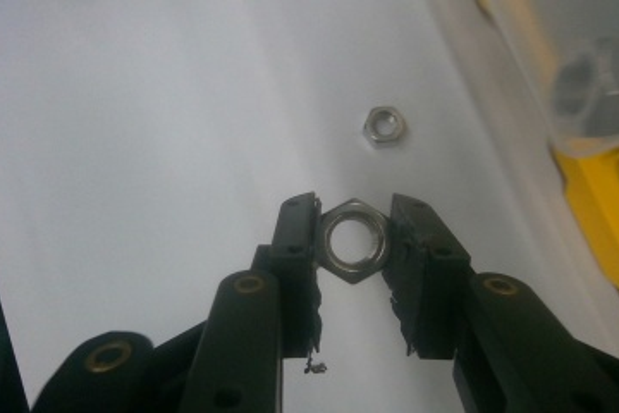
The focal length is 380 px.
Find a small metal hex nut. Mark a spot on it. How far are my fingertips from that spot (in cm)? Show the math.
Where the fingertips would meet: at (345, 228), depth ≈ 11.2 cm
Small metal hex nut: at (386, 117), depth ≈ 21.7 cm
Ahead = object depth - fingertip depth = 21.7 - 11.2 = 10.5 cm
Right of the fingertips ≈ 3.2 cm
Down from the fingertips ≈ -5.8 cm
Straight-line distance = sqrt(ahead^2 + right^2 + down^2) = sqrt(10.5^2 + 3.2^2 + (-5.8)^2) = 12.4 cm
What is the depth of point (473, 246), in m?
0.209
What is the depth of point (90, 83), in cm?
23.0
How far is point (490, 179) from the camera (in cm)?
21.3
